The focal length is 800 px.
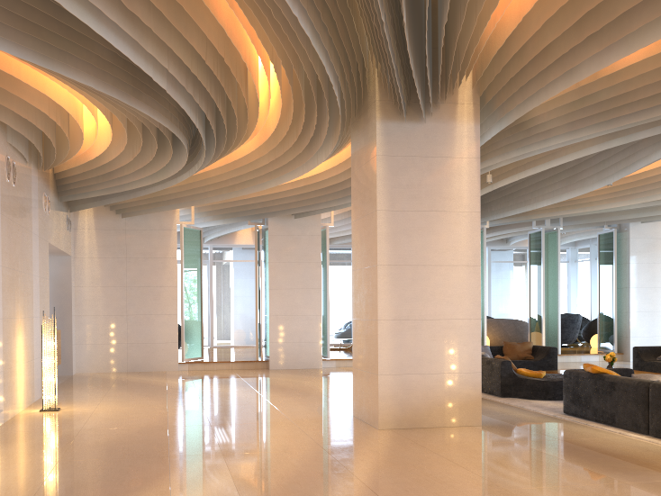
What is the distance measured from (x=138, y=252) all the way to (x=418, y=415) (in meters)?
10.8

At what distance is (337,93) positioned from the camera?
26.7ft

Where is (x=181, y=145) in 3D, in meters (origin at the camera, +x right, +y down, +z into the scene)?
(-2.22, -1.52, 12.02)

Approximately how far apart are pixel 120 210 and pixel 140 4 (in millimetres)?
12099

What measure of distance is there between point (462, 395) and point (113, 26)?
547 centimetres

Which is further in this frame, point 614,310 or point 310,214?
point 614,310

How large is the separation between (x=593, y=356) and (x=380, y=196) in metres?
13.2

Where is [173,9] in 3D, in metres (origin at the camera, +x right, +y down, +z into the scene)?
(-1.31, -1.97, 6.81)

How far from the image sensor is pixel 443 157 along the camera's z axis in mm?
9384

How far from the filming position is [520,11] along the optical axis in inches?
289

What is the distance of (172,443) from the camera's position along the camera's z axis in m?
8.12

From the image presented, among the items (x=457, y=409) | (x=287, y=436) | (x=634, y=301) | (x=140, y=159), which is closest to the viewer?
(x=287, y=436)

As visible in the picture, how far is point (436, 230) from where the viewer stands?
9.30m

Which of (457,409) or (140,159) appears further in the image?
(140,159)

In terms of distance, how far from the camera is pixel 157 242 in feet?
60.1

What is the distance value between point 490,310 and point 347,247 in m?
5.44

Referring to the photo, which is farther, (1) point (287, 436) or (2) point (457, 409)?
(2) point (457, 409)

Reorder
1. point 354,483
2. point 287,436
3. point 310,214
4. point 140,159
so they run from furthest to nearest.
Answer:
point 310,214
point 140,159
point 287,436
point 354,483

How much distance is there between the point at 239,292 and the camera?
1023 inches

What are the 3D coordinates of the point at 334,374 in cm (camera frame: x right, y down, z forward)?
(9, 268, 1674)

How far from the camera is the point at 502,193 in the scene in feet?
58.2

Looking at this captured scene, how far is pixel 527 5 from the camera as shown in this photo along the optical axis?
713 cm

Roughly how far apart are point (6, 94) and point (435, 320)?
18.4 ft
